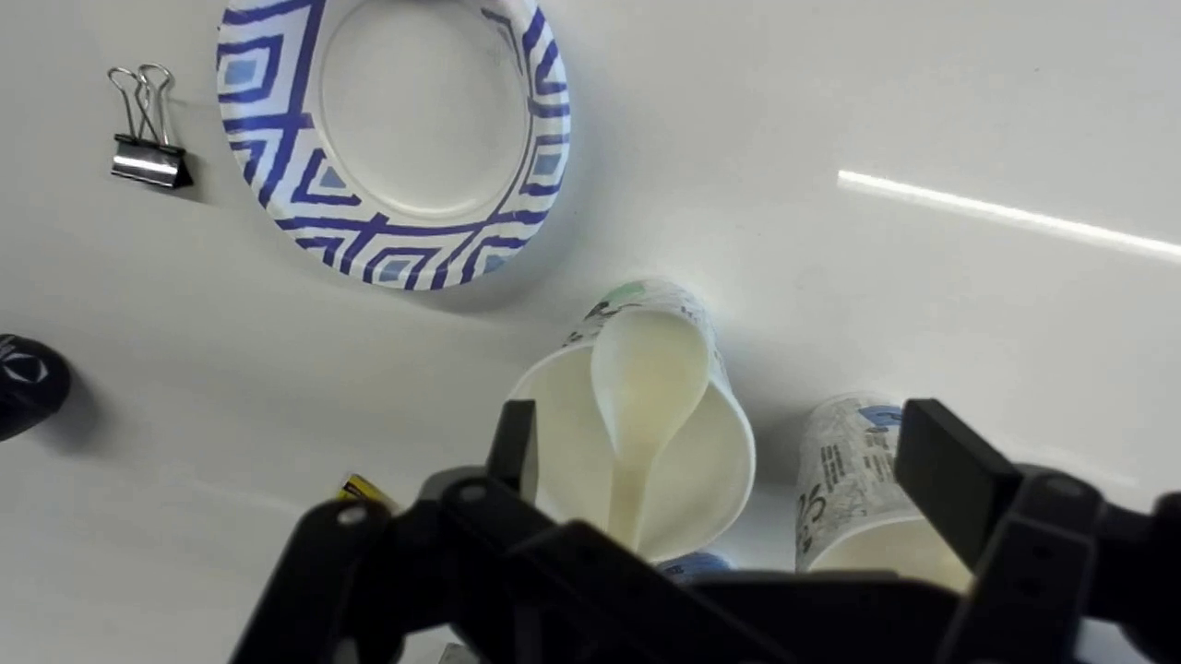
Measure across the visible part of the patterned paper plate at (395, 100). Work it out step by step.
Real size: about 14.4 cm
Edges: (231, 145), (567, 145)
Size in the image = 567 - 231 = 336 px
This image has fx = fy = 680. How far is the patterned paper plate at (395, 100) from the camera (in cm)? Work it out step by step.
Distance from the camera = focal length * real size / size in the image = 680 * 14.4 / 336 = 29.1 cm
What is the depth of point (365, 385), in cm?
37.0
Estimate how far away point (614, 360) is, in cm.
20.3
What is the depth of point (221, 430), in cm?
39.8
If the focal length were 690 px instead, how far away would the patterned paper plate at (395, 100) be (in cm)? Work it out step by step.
Distance from the camera = focal length * real size / size in the image = 690 * 14.4 / 336 = 29.6 cm
